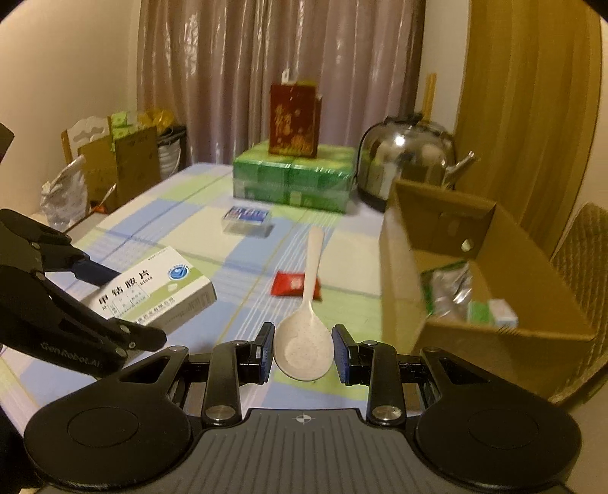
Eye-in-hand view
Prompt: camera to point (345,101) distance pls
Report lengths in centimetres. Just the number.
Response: 133.1

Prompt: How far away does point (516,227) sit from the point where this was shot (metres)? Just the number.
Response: 0.337

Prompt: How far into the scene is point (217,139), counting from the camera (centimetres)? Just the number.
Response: 155.4

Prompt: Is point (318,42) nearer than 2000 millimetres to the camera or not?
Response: Yes

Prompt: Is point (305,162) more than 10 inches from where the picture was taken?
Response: Yes

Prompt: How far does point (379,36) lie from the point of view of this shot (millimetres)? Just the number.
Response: 1074

